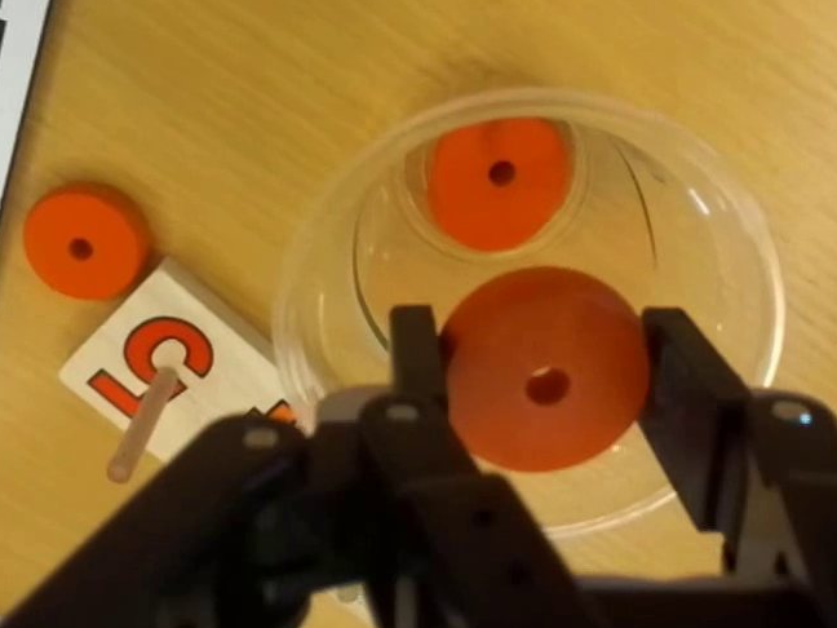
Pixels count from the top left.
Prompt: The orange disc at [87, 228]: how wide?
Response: 3.8 centimeters

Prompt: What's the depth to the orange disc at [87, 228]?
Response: 28.2 centimeters

